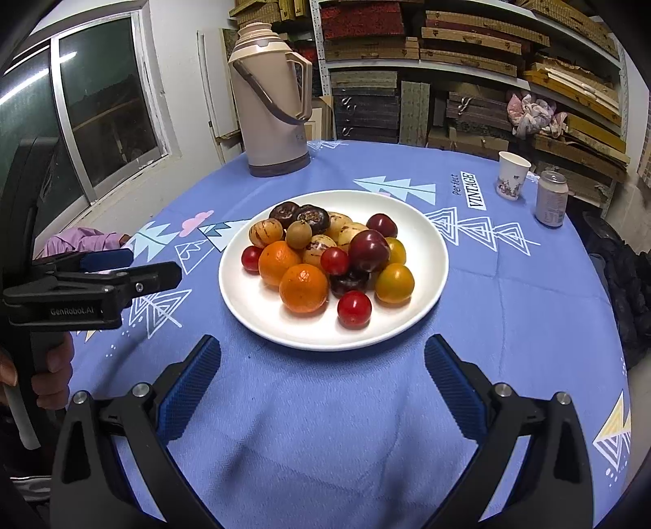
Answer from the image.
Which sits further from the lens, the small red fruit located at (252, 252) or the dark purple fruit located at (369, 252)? The small red fruit
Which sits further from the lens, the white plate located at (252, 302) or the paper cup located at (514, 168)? The paper cup
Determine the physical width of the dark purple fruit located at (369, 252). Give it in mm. 38 mm
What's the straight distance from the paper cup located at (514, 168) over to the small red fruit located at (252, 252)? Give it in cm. 48.0 cm
